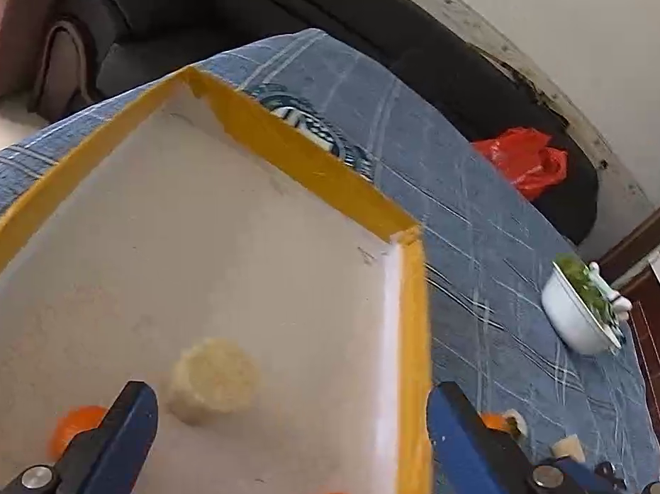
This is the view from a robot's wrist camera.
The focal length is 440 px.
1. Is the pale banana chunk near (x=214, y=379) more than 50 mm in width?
No.
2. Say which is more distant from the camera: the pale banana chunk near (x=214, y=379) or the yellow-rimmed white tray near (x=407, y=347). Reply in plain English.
Of the two, the pale banana chunk near (x=214, y=379) and the yellow-rimmed white tray near (x=407, y=347), the farther is the yellow-rimmed white tray.
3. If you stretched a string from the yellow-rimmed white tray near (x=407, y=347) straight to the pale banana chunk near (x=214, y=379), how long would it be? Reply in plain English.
A string stretched from the yellow-rimmed white tray near (x=407, y=347) to the pale banana chunk near (x=214, y=379) would measure 14.9 cm.
